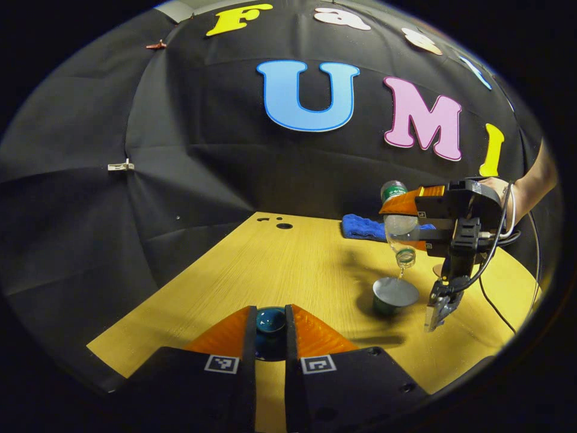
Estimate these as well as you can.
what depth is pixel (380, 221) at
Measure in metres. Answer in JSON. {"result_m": 0.675}
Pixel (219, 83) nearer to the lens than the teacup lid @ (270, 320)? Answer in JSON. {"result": false}
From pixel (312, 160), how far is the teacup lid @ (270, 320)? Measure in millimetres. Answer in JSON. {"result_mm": 577}
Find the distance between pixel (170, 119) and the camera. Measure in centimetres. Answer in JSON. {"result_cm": 51.6}
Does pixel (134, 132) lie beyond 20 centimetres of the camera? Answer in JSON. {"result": true}
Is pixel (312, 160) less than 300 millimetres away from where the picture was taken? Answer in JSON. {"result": false}
